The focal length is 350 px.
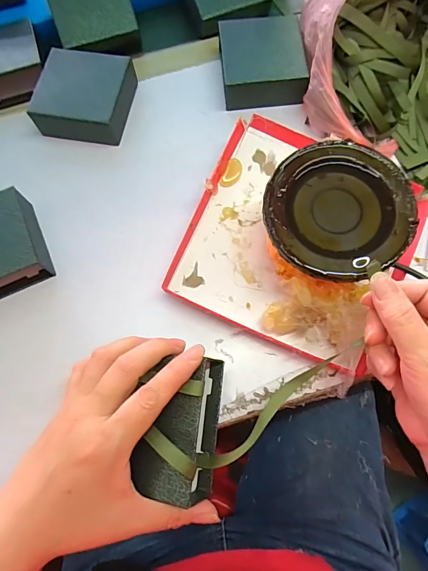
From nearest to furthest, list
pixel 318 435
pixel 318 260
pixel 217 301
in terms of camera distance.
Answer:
pixel 318 260 → pixel 217 301 → pixel 318 435

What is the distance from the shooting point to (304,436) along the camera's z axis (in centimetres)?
44.4

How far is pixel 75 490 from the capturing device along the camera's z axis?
21.2cm

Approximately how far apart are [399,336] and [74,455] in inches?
8.52

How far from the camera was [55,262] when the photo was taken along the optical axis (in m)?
0.36

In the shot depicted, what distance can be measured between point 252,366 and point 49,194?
0.28 m

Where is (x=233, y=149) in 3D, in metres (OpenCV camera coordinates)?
(0.020, -0.139, 0.363)

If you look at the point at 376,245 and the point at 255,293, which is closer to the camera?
the point at 376,245

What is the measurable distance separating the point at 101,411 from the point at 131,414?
1.9cm

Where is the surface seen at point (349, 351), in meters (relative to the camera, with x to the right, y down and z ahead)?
(0.117, 0.057, 0.307)

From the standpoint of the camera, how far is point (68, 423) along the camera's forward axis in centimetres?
22.8

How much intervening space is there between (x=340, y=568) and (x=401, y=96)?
0.50 meters

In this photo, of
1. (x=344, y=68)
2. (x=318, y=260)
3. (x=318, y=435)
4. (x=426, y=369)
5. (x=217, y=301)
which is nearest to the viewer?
(x=426, y=369)

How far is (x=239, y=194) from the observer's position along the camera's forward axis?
0.36 meters

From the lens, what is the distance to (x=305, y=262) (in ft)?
0.88

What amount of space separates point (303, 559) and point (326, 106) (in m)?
0.45

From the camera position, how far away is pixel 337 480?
41.1 cm

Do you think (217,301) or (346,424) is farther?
(346,424)

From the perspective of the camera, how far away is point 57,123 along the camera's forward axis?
38.0 cm

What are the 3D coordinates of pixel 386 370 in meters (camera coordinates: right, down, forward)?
(0.119, 0.058, 0.244)

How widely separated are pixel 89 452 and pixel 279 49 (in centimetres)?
42.0

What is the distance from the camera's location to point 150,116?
1.359 feet
